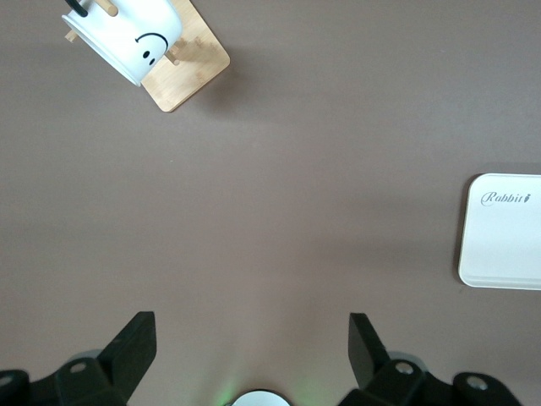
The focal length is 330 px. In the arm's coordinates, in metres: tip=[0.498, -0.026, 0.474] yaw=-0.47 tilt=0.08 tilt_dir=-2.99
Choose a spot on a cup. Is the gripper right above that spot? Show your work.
Cup: at (132, 40)
Where the gripper would land: (284, 204)
Error right in the picture: about -0.142 m
Error up in the picture: about 0.212 m
Picture right, in the arm's axes = (cos(yaw), sin(yaw)) = (cos(-0.47), sin(-0.47)) = (0.892, -0.453)
Picture up, in the arm's axes = (-sin(yaw), cos(yaw)) = (0.453, 0.892)
Move = error right * picture right + error up * picture up = -0.142 * (0.892, -0.453) + 0.212 * (0.453, 0.892) = (-0.031, 0.253) m
New position = tip + move = (0.498, -0.026) + (-0.031, 0.253) = (0.467, 0.227) m
Length of the move = sqrt((-0.031)^2 + 0.253^2) = 0.255 m
Lined up (within 0.02 m)? 0.255 >= 0.02, so no
